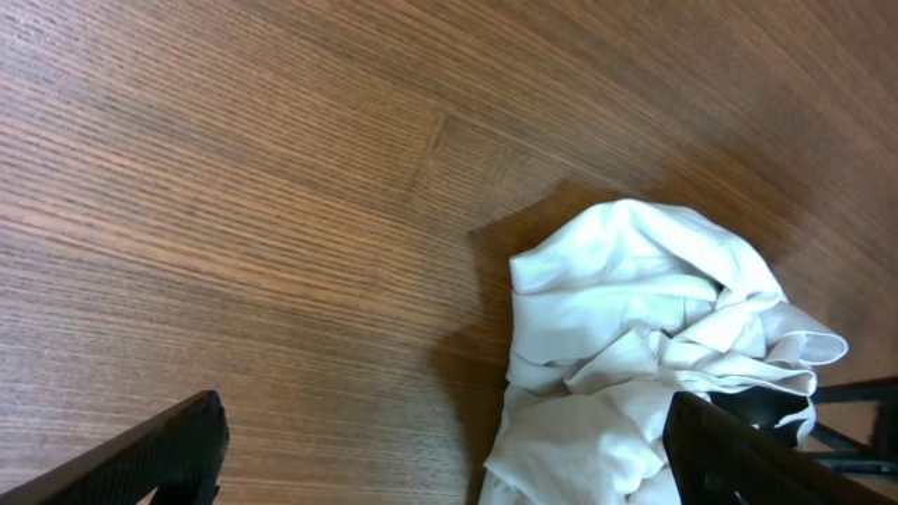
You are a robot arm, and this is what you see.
How far does the camera sit from the white cloth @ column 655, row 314, in inches? Round it. Just the number. -> 9
Measure the sideways offset of the white cloth from the jaws. [inches] Round it. -> right 4
